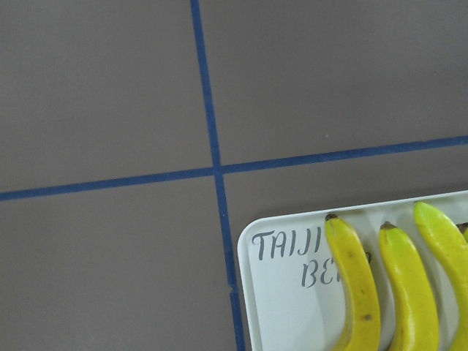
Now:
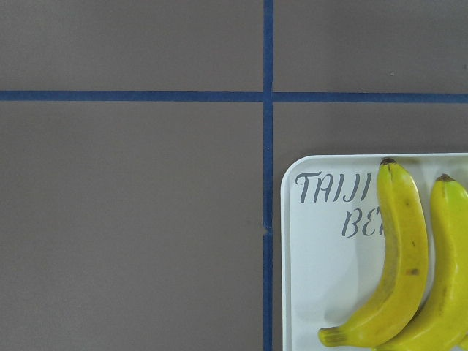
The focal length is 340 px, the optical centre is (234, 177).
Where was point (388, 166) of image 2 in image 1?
[330, 221]
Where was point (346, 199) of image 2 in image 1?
[301, 253]
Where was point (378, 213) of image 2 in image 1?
[333, 262]
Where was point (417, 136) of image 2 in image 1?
[358, 187]
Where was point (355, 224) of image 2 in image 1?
[313, 274]
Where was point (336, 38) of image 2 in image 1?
[272, 111]
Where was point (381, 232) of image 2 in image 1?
[338, 280]
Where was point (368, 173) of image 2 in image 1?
[318, 227]
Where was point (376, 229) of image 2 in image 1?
[333, 277]
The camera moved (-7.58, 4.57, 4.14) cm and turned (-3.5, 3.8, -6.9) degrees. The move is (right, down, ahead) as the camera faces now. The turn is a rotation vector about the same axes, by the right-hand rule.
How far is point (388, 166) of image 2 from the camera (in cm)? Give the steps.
Same point in image 1: (330, 221)
Lens distortion: small
Corrected for the turn = (330, 221) rotated by (3.5, -3.8, 6.9) degrees = (301, 209)
Disparity in x = 301 - 388 = -87 px
Pixels from centre = 301 - 234 = 67 px
Depth = (focal length · move right - pixels from centre · move ahead) / disparity = (340 · (-7.58) - 67 · 4.14) / (-87) = (-2577.2 - 277.38) / (-87) = -2854.58 / (-87) = 32.8 cm
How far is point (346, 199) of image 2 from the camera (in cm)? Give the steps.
Same point in image 1: (301, 253)
Lens distortion: small
Corrected for the turn = (301, 253) rotated by (3.5, -3.8, 6.9) degrees = (269, 237)
Disparity in x = 269 - 346 = -77 px
Pixels from centre = 269 - 234 = 35 px
Depth = (focal length · move right - pixels from centre · move ahead) / disparity = (340 · (-7.58) - 35 · 4.14) / (-77) = (-2577.2 - 144.9) / (-77) = -2722.1 / (-77) = 35.4 cm
